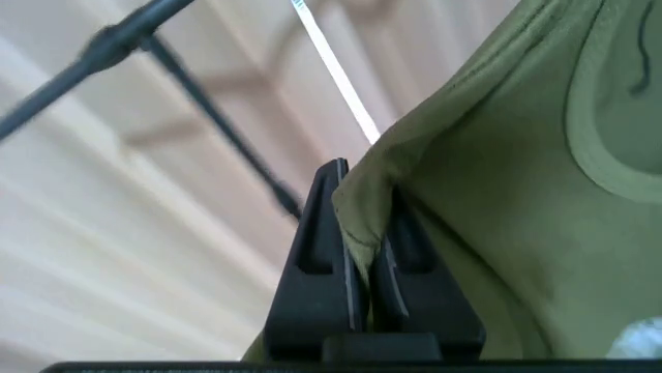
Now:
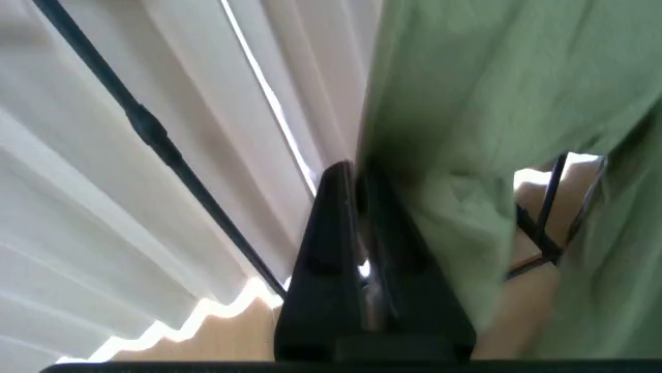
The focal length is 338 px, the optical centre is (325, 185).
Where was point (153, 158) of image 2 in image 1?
[279, 211]
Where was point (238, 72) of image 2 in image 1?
[352, 131]
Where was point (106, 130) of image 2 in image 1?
[242, 191]
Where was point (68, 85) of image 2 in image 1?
[215, 160]
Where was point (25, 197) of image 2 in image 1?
[183, 249]
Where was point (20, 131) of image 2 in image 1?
[182, 199]
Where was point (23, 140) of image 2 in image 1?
[183, 206]
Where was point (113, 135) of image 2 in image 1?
[247, 195]
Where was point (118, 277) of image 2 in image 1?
[249, 311]
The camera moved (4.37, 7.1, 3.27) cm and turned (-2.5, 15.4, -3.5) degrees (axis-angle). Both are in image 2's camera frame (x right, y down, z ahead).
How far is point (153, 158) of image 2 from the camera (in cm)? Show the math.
In image 1: (279, 211)
Lens distortion: small
Corrected for the turn = (279, 211) rotated by (2.5, -15.4, 3.5) degrees = (180, 192)
Shift in y = 192 - 158 = 34 px
Pixels from centre = 192 - 185 = 7 px
Depth = (focal length * move down - pixels from centre * move ahead) / shift = (338 * 7.1 - 7 * 3.27) / 34 = (2399.8 - 22.89) / 34 = 2376.91 / 34 = 69.9 cm
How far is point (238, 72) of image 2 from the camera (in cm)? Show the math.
In image 1: (352, 131)
Lens distortion: small
Corrected for the turn = (352, 131) rotated by (2.5, -15.4, 3.5) degrees = (264, 114)
Shift in y = 114 - 72 = 42 px
Pixels from centre = 114 - 185 = -71 px
Depth = (focal length * move down - pixels from centre * move ahead) / shift = (338 * 7.1 - (-71) * 3.27) / 42 = (2399.8 - (-232.17)) / 42 = 2631.97 / 42 = 62.7 cm
